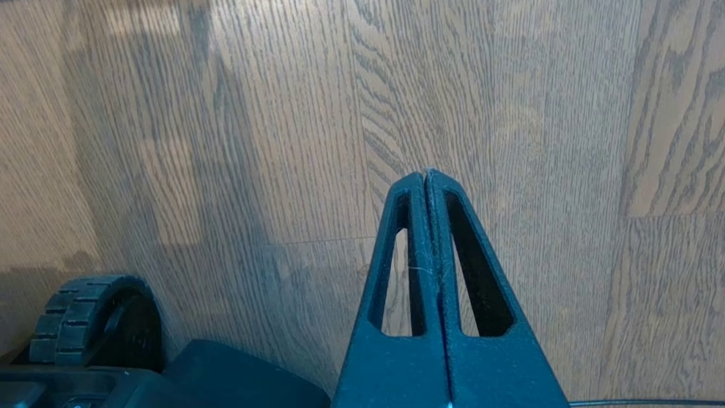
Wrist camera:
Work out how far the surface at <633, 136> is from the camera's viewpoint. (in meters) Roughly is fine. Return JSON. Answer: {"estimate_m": 0.43}
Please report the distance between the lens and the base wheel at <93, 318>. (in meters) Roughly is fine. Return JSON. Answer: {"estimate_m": 0.46}
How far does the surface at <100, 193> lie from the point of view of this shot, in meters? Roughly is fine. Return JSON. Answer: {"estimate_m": 0.52}
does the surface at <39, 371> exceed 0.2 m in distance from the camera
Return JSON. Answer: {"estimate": true}
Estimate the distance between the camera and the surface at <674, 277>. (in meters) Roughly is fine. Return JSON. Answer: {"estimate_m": 0.49}
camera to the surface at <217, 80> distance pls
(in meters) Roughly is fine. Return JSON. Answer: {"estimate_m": 0.46}
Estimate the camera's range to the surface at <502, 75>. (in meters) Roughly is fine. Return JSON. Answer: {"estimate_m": 0.43}
